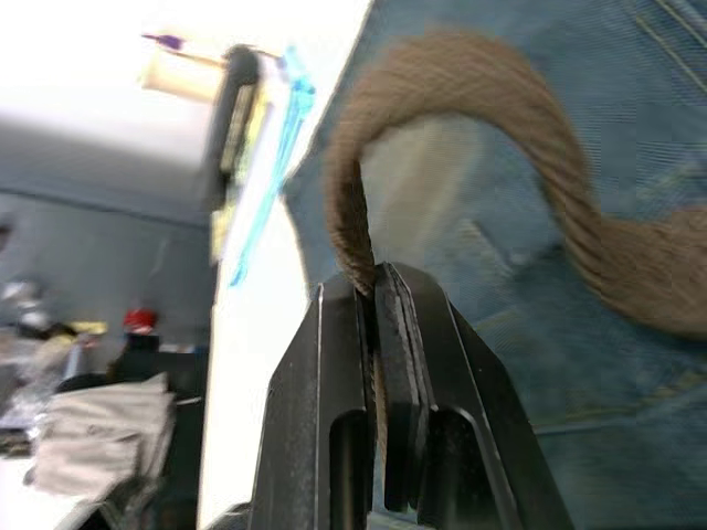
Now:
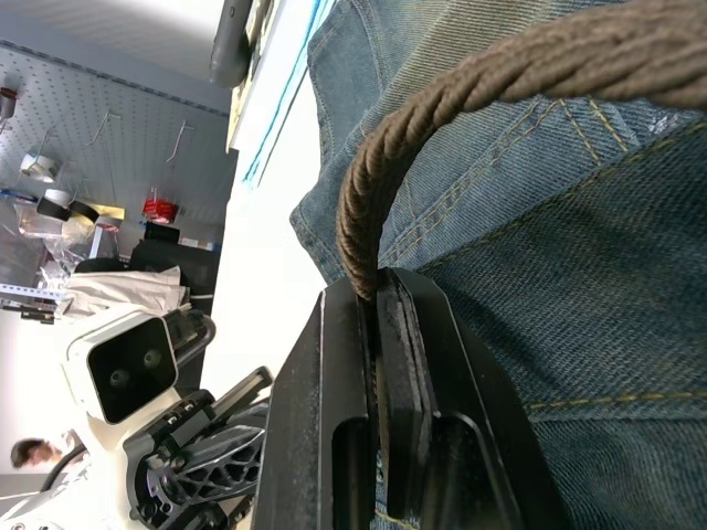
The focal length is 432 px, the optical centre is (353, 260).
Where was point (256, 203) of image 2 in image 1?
[243, 306]
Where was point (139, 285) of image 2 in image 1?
[124, 398]
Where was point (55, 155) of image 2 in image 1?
[38, 280]
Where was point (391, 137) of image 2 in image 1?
moved
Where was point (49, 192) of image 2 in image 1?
[26, 316]
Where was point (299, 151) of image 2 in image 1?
[279, 261]
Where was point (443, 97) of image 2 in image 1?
moved
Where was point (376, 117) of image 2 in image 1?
hidden
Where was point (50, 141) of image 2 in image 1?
[33, 268]
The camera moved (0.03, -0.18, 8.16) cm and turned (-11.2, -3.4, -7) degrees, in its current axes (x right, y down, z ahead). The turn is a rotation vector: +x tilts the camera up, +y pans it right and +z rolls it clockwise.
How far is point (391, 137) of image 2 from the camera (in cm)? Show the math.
In image 1: it moved, so can't triangulate
Depth ~ 6.7 cm
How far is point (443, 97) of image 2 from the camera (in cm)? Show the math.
In image 1: it moved, so can't triangulate
Depth ~ 6.3 cm
